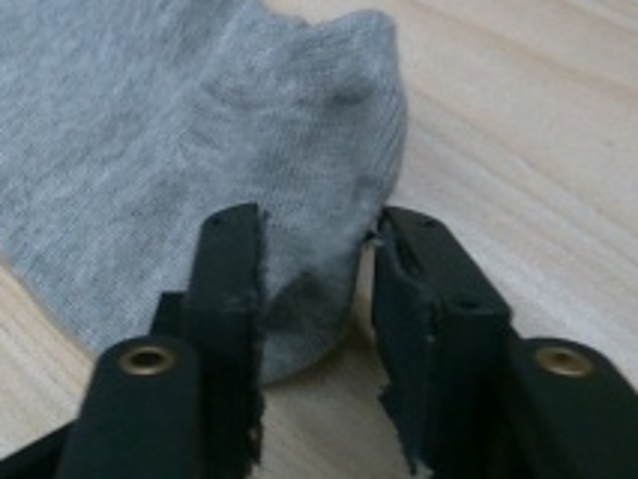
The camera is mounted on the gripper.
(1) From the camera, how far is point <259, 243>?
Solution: The scene depth at point <259, 243> is 0.085 m.
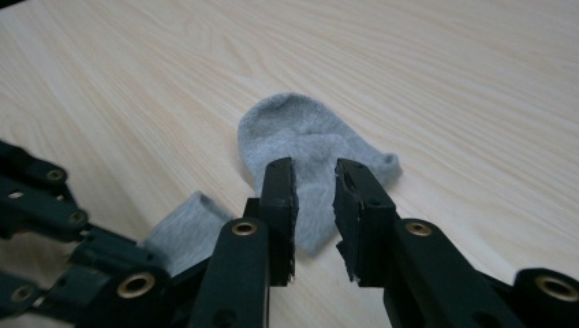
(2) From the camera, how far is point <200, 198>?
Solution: The scene depth at point <200, 198> is 0.160 m.
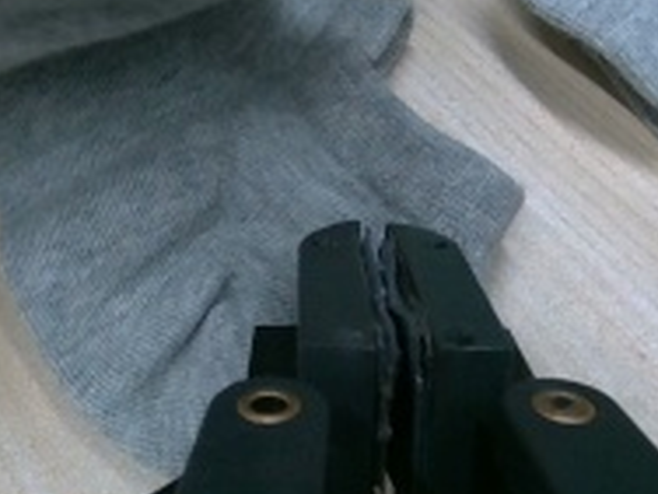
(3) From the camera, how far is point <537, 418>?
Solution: The scene depth at point <537, 418> is 0.064 m.
